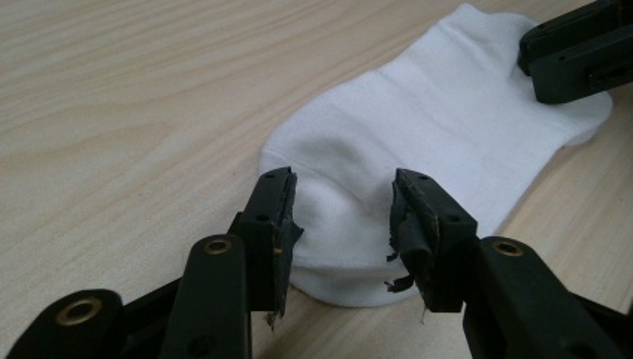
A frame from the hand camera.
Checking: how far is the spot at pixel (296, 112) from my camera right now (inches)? Roughly 4.6 inches
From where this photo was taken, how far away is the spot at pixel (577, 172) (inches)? Roughly 6.0 inches
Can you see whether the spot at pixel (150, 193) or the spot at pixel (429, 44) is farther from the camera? The spot at pixel (429, 44)
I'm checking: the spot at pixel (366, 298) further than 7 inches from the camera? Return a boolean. False
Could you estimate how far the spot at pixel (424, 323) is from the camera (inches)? Roughly 4.1 inches
